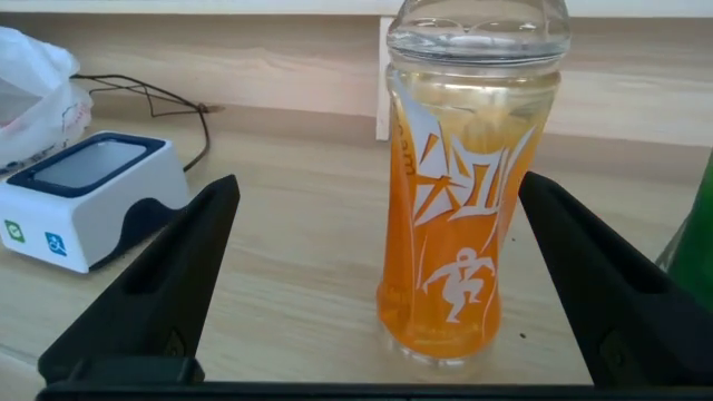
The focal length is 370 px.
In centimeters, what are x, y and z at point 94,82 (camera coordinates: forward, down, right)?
(77.4, -25.4, -55.3)

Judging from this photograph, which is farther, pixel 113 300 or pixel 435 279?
pixel 435 279

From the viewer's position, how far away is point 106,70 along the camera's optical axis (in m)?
0.752

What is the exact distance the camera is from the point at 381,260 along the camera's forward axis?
28.8 cm

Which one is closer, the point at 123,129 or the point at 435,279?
the point at 435,279

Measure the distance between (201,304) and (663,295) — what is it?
0.335 feet

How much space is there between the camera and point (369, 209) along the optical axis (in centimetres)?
35.1

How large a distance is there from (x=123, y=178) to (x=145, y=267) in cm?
24.1

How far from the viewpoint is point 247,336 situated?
22.8cm

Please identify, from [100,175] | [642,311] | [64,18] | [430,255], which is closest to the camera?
[642,311]

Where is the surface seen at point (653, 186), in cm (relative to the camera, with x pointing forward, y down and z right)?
(37.8, -1.6, 31.0)

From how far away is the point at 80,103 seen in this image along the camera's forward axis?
0.495 meters

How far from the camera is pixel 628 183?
1.259 ft

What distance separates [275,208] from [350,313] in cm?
15.2

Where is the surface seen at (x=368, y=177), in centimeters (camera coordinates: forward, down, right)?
(41.0, -2.7, 1.5)

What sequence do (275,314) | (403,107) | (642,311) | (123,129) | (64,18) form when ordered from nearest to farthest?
(642,311)
(403,107)
(275,314)
(123,129)
(64,18)

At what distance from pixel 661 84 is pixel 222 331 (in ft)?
1.814

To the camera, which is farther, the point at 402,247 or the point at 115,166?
the point at 115,166

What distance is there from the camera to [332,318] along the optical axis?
240 mm

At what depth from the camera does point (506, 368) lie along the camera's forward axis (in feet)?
0.685

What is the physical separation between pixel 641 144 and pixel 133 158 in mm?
581

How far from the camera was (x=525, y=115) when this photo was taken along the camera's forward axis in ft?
0.414

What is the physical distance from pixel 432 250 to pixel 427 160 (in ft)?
0.137
